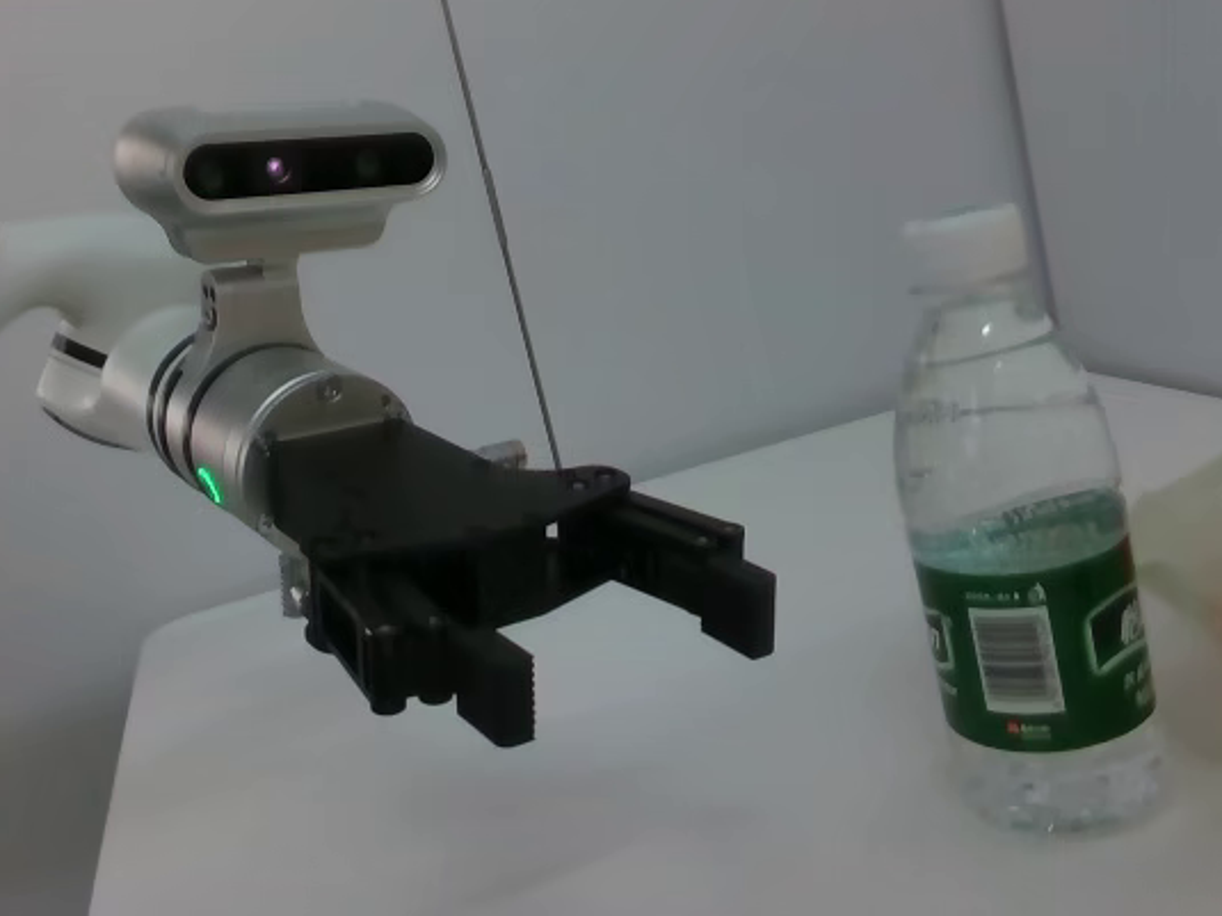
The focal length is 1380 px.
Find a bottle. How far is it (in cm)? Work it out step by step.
Location: (1013, 553)
Edges: (955, 217), (1078, 831)
Size in pixels = √((1078 - 955)² + (831 - 217)²) = 626 px
Real size ≈ 17.5 cm
Distance from the camera = focal length × real size / size in pixels = 1380 × 17.5 / 626 = 38.6 cm
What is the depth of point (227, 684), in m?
0.687
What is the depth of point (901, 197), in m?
0.894
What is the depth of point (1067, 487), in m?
0.377
